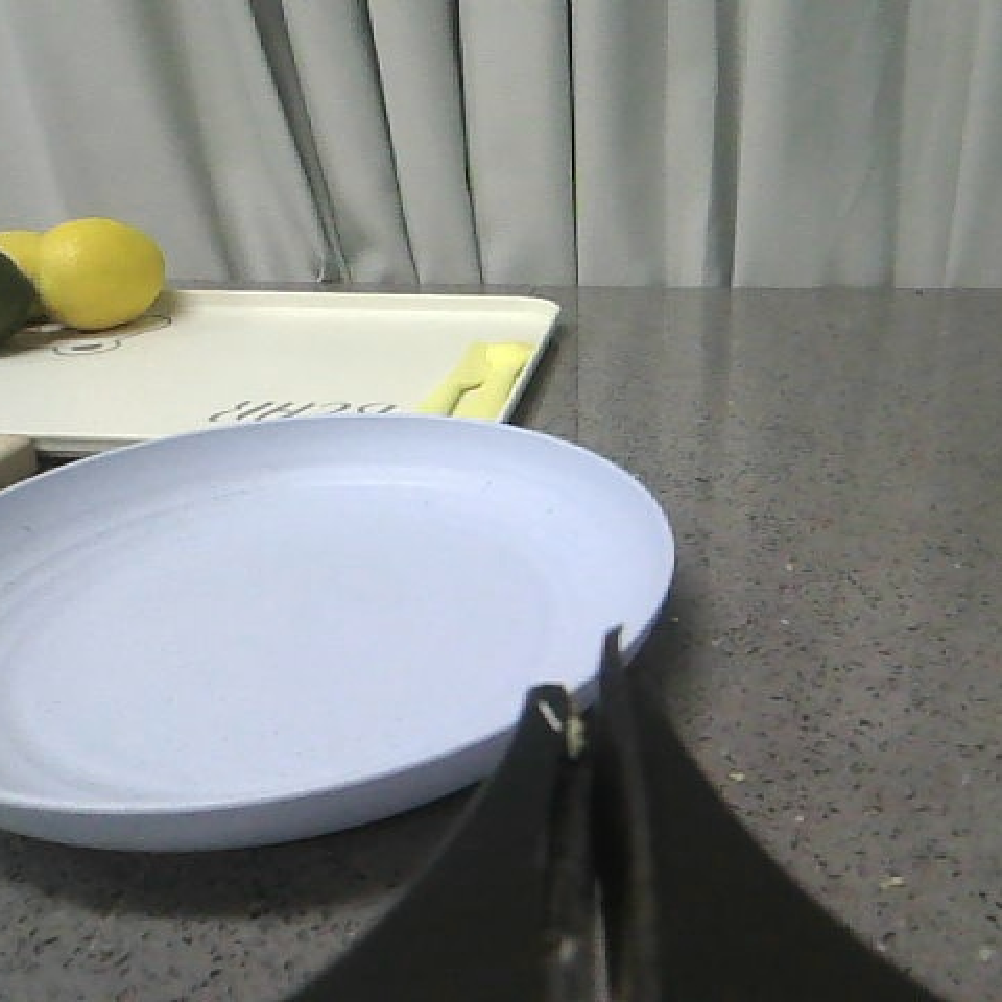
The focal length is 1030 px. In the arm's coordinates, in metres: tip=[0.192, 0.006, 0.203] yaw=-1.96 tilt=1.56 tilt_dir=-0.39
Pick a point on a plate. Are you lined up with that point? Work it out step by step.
Plate: pixel (251, 635)
Spot straight below the gripper: below the image
Gap right in the image ~ -0.107 m
Gap up in the image ~ 0.179 m
Image right, in the arm's axes = (cos(yaw), sin(yaw)) = (cos(-1.96), sin(-1.96)) = (-0.379, -0.925)
Image up, in the arm's axes = (-sin(yaw), cos(yaw)) = (0.925, -0.379)
Move = gap right * image right + gap up * image up = -0.107 * (-0.379, -0.925) + 0.179 * (0.925, -0.379) = (0.206, 0.031) m
New position = tip + move = (0.192, 0.006) + (0.206, 0.031) = (0.398, 0.037) m
Length of the move = sqrt(0.206**2 + 0.031**2) = 0.208 m
Lined up (within 0.02 m)? 0.208 >= 0.02, so no
